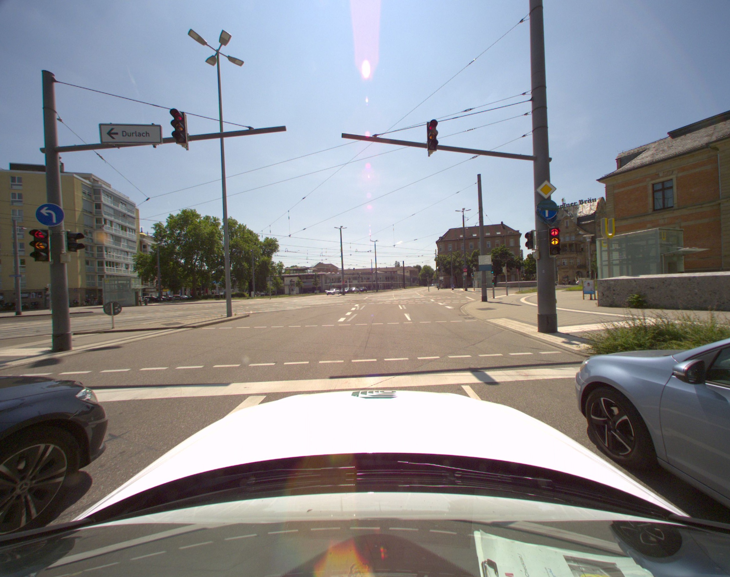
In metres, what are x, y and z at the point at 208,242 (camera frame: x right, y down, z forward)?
(-33.32, -9.10, 56.32)

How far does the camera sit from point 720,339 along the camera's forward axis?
1.75m

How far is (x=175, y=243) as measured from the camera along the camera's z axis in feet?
198

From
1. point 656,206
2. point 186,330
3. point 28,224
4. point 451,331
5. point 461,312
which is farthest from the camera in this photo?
point 28,224

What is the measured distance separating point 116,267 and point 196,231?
17705 mm

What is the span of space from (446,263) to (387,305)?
6084 cm

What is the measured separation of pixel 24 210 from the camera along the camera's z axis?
45488 mm

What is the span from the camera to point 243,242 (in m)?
65.6

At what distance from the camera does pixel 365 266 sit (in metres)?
56.4

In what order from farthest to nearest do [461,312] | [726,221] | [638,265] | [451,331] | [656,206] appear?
[656,206], [726,221], [638,265], [461,312], [451,331]

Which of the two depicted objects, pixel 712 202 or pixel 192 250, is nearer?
pixel 712 202

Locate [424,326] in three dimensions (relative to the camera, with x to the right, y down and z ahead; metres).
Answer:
(2.12, 1.50, 10.57)

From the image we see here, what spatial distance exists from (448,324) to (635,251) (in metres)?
16.5

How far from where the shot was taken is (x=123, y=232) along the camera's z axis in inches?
2304

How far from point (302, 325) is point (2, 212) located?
2661 inches

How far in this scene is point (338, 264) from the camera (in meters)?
52.1

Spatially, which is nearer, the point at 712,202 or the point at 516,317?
the point at 516,317

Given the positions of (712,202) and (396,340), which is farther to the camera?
(712,202)

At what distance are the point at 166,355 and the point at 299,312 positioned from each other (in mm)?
11332

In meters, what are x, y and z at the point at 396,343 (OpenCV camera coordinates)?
(0.72, 1.54, 7.54)

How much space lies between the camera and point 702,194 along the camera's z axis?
2138 centimetres

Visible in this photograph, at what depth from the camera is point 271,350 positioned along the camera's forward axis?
6869mm

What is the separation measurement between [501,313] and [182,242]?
64.7m
